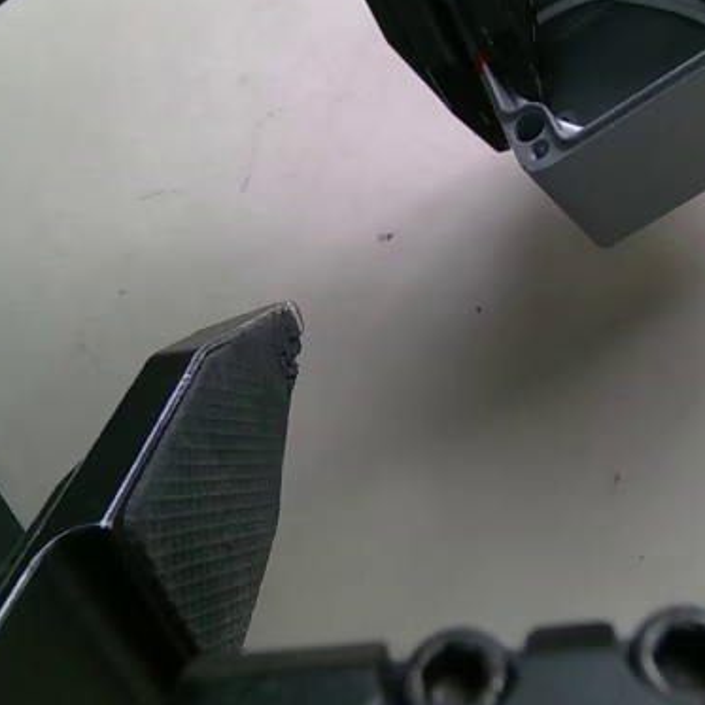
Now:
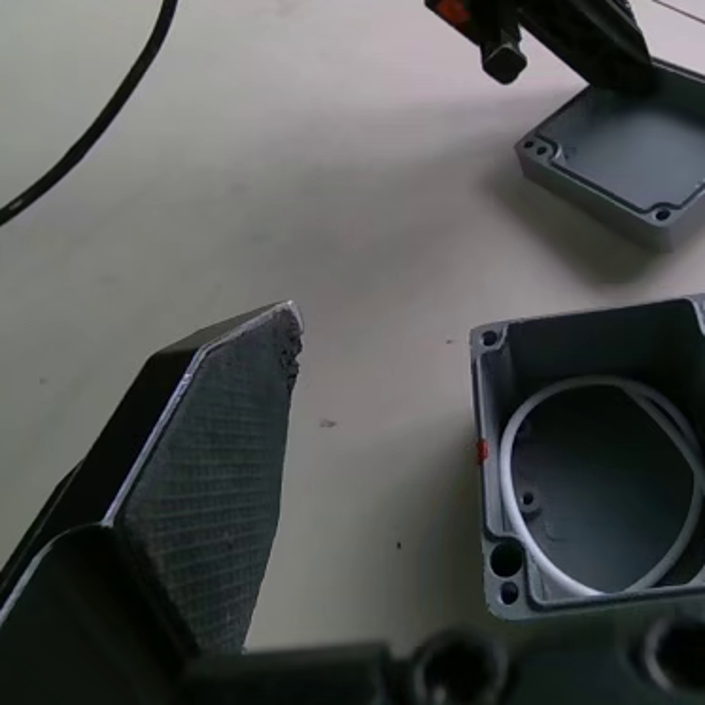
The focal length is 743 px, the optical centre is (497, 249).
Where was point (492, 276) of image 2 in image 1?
hidden
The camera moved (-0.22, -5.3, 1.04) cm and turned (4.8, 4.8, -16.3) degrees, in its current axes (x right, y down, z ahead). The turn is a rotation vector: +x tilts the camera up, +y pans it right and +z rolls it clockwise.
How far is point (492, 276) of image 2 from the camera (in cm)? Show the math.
Same point in image 1: hidden, so can't triangulate
Depth ≈ 25.2 cm
